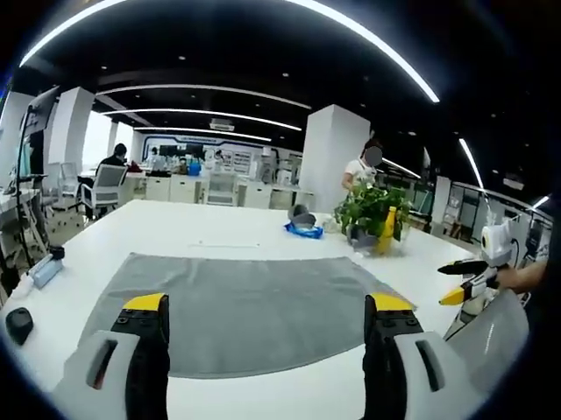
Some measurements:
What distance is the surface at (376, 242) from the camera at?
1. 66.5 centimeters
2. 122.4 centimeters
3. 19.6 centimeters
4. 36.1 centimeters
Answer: 1
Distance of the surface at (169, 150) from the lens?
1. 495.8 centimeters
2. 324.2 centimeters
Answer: 1
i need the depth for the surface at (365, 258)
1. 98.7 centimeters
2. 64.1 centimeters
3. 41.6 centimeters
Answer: 2
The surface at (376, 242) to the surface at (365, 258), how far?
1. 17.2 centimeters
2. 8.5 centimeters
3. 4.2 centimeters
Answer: 2
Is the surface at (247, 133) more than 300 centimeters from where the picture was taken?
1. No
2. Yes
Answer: 2
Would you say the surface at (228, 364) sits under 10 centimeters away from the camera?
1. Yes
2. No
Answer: 2
